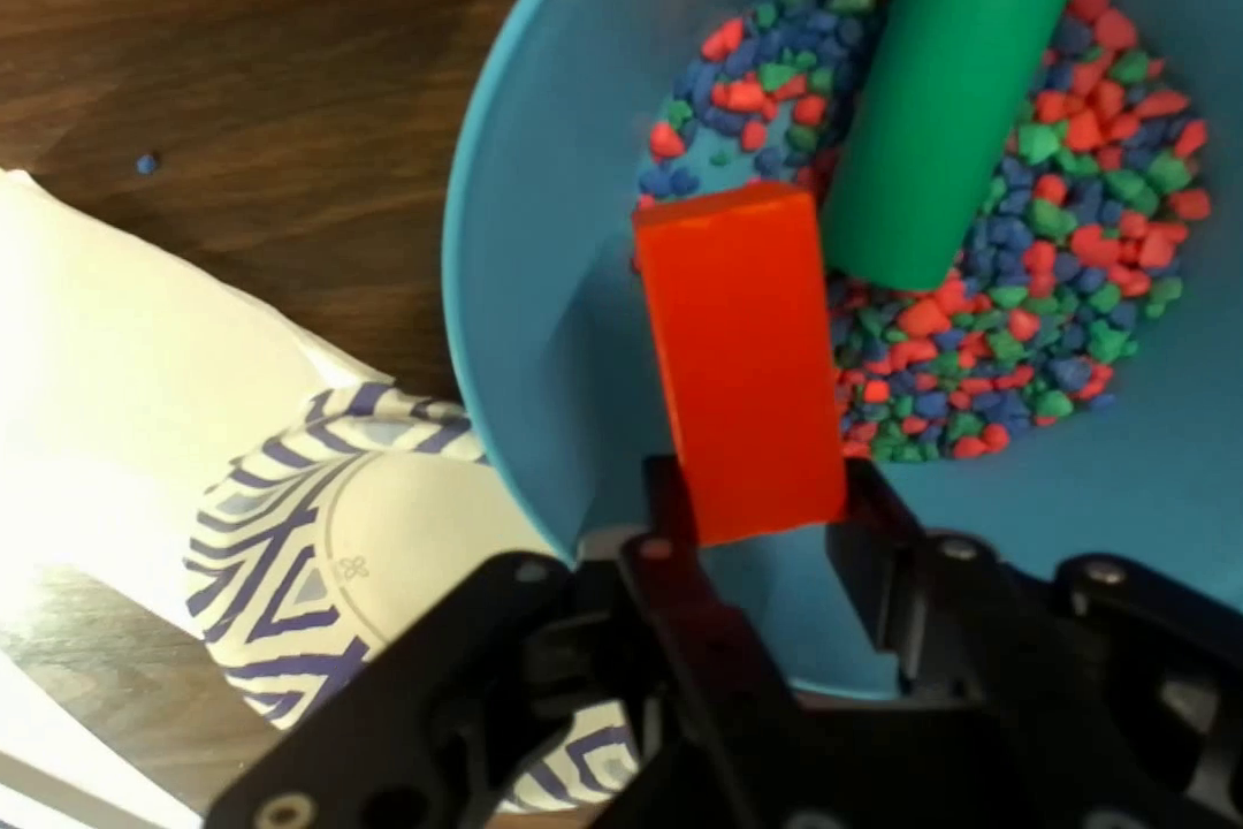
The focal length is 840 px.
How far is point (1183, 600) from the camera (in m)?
0.112
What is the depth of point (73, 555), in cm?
28.3
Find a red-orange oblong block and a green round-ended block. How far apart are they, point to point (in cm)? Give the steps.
Red-orange oblong block: pixel (745, 357), depth ~ 14.5 cm
Green round-ended block: pixel (928, 150), depth ~ 16.1 cm
Gap across the image ~ 5.5 cm
Depth gap = 16.1 - 14.5 = 1.6 cm
Straight-line distance = sqrt(gap across the image**2 + depth gap**2) = sqrt(5.5**2 + 1.6**2) = 5.7 cm
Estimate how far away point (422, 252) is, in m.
0.224
